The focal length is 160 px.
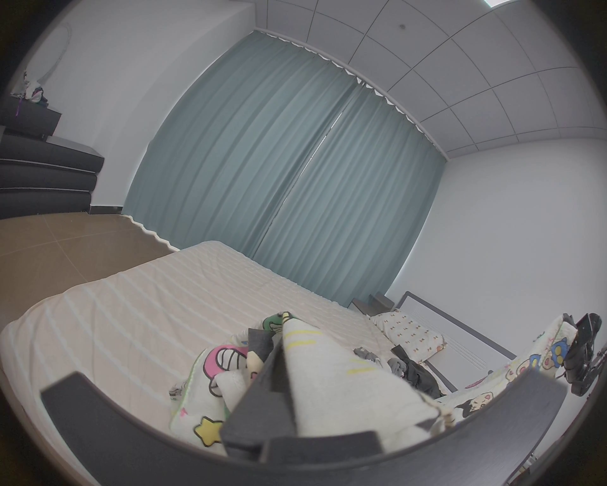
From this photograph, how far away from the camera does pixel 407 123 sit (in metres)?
1.651

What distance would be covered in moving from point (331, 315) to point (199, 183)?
168.4 cm

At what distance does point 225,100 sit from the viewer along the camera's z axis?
129.4cm

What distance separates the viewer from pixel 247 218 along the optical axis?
59.66 inches

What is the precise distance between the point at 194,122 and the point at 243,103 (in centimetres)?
55.2

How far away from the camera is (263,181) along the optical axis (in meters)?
1.492

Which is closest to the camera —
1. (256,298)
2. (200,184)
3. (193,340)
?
(193,340)

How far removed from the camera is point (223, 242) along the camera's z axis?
1.513 metres

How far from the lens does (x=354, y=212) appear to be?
168.0 cm

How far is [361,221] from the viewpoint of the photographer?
170.3 centimetres

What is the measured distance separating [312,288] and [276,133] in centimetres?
165.1

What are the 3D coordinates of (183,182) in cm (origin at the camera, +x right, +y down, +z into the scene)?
(-121.2, -61.2, 138.1)

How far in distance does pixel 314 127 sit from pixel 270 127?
0.454m

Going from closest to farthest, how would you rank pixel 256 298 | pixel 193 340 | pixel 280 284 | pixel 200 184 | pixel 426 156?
pixel 193 340 → pixel 256 298 → pixel 280 284 → pixel 200 184 → pixel 426 156

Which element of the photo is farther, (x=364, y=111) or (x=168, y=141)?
(x=364, y=111)

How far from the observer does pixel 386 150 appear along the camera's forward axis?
1.654 metres

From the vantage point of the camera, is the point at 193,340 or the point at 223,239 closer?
the point at 193,340

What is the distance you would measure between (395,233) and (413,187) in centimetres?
67.1

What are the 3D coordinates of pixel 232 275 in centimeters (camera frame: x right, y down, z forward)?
(-40.5, 18.9, 89.6)

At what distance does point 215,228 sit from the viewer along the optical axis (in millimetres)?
1486

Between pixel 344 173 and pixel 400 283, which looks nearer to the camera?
pixel 344 173

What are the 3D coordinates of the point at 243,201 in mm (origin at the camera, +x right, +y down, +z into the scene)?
(-565, -397, 1491)

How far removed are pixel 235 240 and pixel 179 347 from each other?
50.46 inches
